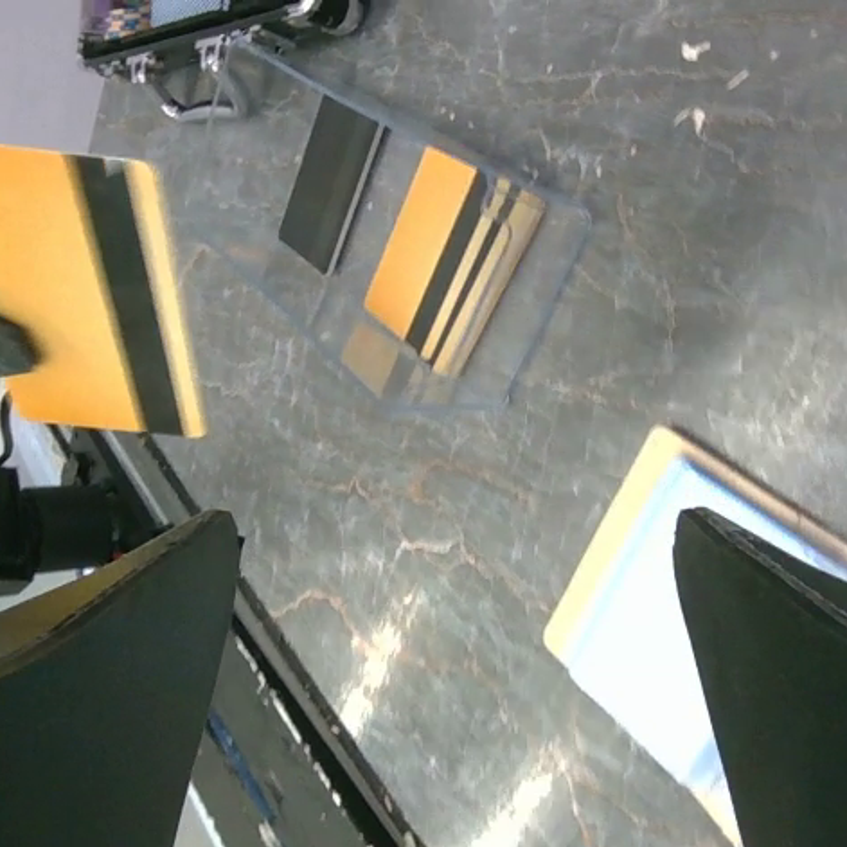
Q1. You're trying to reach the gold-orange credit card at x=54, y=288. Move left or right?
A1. left

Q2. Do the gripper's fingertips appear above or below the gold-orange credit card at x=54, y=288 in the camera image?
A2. below

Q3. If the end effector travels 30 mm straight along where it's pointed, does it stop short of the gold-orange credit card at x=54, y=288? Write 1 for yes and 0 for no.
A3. 1

